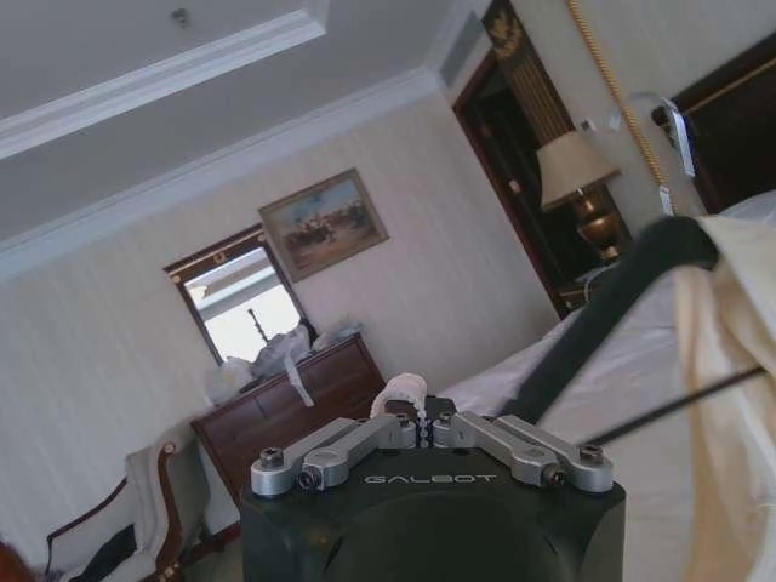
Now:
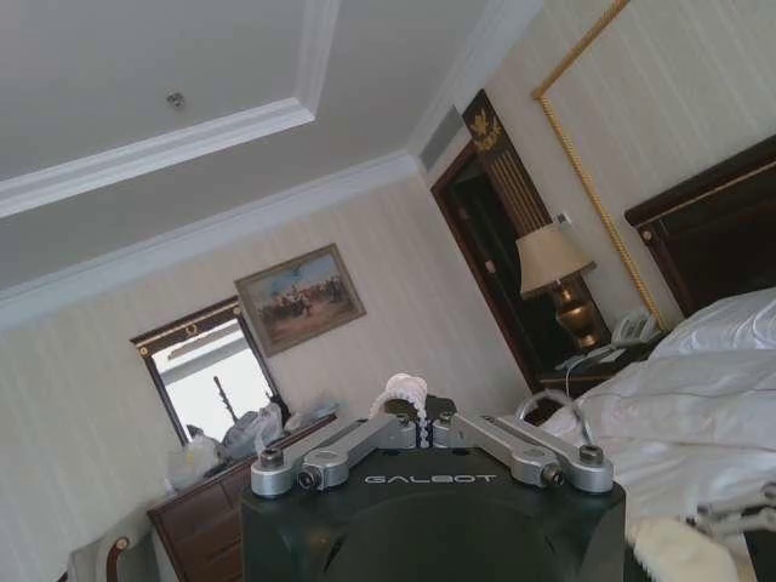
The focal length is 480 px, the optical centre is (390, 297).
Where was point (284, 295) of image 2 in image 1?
[307, 221]
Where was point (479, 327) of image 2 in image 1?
[503, 249]
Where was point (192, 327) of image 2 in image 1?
[219, 256]
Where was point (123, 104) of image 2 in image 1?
[127, 24]
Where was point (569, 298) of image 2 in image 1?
[592, 209]
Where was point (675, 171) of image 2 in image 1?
[707, 59]
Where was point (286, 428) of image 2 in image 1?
[314, 347]
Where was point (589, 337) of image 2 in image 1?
[612, 248]
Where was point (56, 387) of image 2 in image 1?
[100, 314]
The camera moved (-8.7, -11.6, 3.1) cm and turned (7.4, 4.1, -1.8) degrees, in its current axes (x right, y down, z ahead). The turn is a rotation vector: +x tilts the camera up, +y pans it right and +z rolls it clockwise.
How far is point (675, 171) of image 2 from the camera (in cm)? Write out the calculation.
Match in image 1: (707, 59)
Lens distortion: small
With the camera's turn undone = (707, 59) rotated by (-7.4, -4.1, 1.8) degrees = (651, 148)
Shift in x = 651 - 675 = -24 px
Pixels from centre = 651 - 390 = 261 px
Depth = (focal length * move right - pixels from centre * move ahead) / shift = (480 * (-8.7) - 261 * 3.1) / (-24) = (-4176 - 809.1) / (-24) = -4985.1 / (-24) = 207.7 cm
